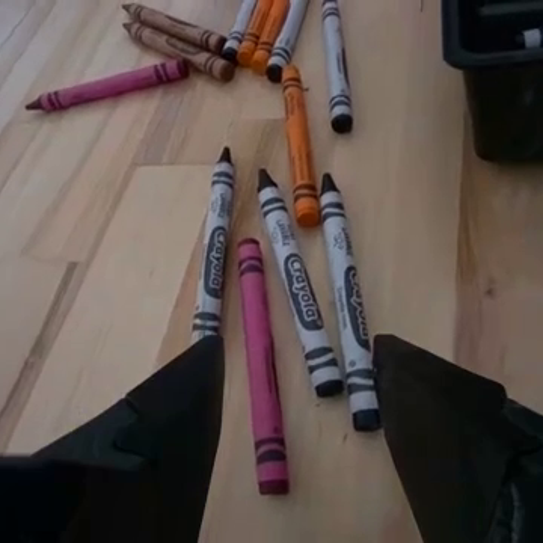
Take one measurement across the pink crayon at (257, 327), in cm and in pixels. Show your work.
Actual span ≈ 8.3 cm
Edge pixels: (249, 238), (274, 493)
Span in the image = √((274 - 249)² + (493 - 238)²) = 256 px
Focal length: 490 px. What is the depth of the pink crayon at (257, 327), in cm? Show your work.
Depth = focal length × actual span / span in the image = 490 × 8.3 / 256 = 15.9 cm
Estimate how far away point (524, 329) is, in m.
0.139
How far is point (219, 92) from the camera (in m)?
0.229
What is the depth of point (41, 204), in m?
0.221
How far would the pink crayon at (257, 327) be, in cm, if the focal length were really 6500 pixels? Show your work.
Depth = focal length × actual span / span in the image = 6500 × 8.3 / 256 = 210.7 cm
